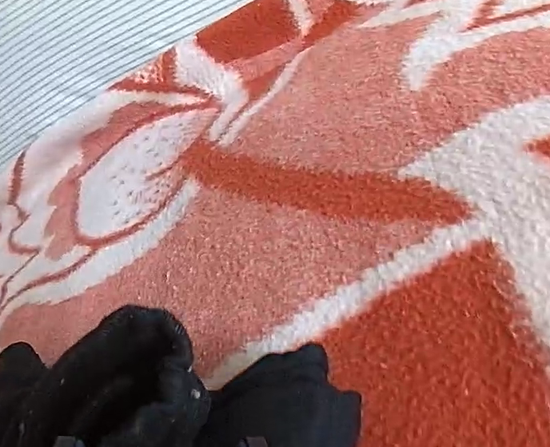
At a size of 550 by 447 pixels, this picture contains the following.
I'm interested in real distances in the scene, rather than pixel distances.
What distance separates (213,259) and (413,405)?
20.1 cm

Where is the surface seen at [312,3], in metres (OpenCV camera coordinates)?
(0.053, -0.246, 0.513)

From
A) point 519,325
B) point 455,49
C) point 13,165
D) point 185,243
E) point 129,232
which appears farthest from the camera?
point 13,165

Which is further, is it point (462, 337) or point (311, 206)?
point (311, 206)

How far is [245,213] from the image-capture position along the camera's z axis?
14.66 inches

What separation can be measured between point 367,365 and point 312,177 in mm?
155

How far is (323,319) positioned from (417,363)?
0.218 ft

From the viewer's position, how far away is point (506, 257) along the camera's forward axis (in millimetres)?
222

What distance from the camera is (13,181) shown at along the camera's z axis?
2.200ft

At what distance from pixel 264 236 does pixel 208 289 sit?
5.4 centimetres

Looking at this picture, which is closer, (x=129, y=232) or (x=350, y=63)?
(x=350, y=63)

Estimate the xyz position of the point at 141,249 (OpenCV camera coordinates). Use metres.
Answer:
(-0.123, 0.023, 0.446)

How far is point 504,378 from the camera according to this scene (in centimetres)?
18.3

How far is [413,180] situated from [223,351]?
0.156 metres

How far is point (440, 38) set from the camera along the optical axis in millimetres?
366

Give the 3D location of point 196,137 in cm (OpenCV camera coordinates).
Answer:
(-7.9, -9.1, 50.8)

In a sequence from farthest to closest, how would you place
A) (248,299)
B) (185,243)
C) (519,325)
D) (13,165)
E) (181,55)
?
(13,165), (181,55), (185,243), (248,299), (519,325)

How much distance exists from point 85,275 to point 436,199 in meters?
0.352

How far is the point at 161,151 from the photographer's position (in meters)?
0.544

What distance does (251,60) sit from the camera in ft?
1.822

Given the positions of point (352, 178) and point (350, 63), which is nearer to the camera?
point (352, 178)

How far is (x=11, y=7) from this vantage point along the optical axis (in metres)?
0.508

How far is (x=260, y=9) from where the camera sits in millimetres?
521
